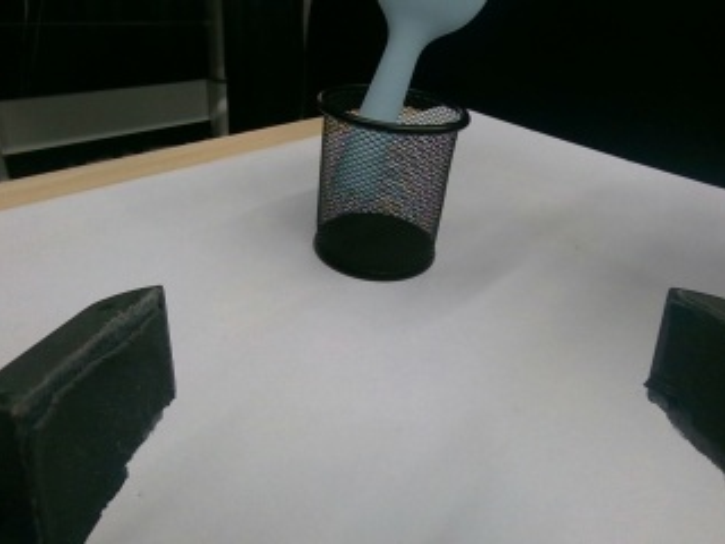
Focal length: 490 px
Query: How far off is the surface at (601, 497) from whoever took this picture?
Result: It's about 20.1 cm away.
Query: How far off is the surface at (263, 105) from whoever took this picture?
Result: It's about 203.8 cm away.
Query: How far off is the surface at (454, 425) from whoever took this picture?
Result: It's about 22.3 cm away.
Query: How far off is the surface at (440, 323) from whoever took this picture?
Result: It's about 28.4 cm away.
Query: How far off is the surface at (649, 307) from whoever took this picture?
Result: It's about 32.3 cm away.
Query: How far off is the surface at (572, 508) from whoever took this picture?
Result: It's about 19.5 cm away.
